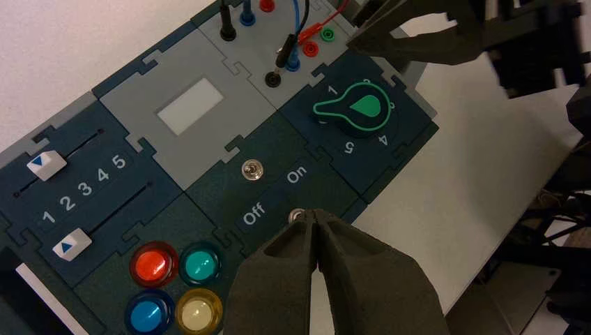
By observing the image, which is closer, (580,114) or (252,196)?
(252,196)

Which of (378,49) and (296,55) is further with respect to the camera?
(296,55)

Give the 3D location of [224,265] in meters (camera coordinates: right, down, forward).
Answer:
(-0.052, 0.073, 0.227)

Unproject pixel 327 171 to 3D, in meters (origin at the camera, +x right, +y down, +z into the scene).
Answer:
(0.027, 0.002, 0.252)

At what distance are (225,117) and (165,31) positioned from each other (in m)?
0.094

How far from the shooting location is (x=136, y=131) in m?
0.236

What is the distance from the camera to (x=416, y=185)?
26.9 centimetres

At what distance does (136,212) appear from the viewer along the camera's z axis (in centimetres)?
22.5

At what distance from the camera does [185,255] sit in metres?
0.221

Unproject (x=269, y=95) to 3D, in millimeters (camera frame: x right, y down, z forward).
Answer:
(-21, -62, 257)

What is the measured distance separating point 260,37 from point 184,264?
0.198 metres

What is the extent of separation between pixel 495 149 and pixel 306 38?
0.678ft

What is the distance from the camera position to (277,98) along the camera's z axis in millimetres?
258

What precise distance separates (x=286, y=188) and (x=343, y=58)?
13.0 centimetres

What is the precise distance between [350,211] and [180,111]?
0.526ft

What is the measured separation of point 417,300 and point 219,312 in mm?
186

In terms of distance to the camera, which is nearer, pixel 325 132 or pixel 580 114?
pixel 325 132

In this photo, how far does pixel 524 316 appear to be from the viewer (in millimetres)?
518

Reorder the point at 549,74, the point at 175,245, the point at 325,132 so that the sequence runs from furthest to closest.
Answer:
the point at 325,132 → the point at 175,245 → the point at 549,74

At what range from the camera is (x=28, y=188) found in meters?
0.218

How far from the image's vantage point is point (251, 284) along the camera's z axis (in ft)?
0.243

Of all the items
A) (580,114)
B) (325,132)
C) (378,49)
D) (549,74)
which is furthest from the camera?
(580,114)

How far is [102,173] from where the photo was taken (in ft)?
0.744
